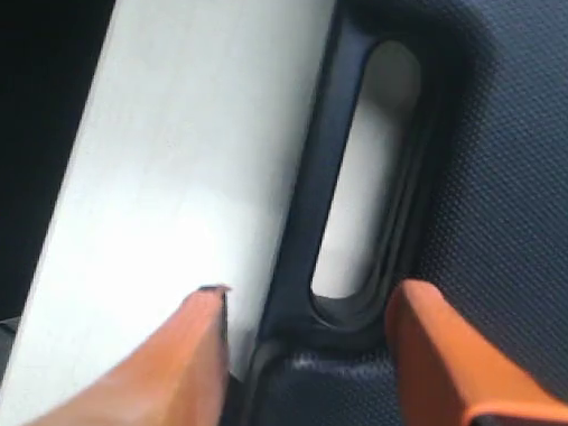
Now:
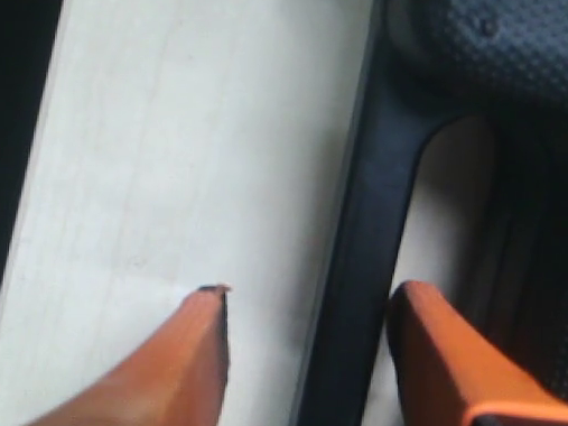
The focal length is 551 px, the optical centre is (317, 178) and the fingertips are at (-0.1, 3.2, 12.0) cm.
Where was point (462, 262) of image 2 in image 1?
[393, 165]
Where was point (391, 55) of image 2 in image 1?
out of view
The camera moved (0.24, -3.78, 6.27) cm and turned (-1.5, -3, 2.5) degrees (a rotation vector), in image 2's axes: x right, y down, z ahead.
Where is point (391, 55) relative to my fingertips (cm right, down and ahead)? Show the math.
Match in image 1: out of view, so can't triangulate
Estimated depth ≈ 10.2 cm
Right of the camera = (x - centre x) · depth / focal length = (391 - 317) · 10.2 / 551 = 1.4 cm
Down from the camera = (y - centre y) · depth / focal length = (55 - 178) · 10.2 / 551 = -2.3 cm
Offset = (right, down, depth) - fingertips = (1.4, -2.3, 10.2) - (-0.1, 3.2, 12.0) = (1.5, -5.5, -1.8) cm
Would the fingertips close on that exact spot? no
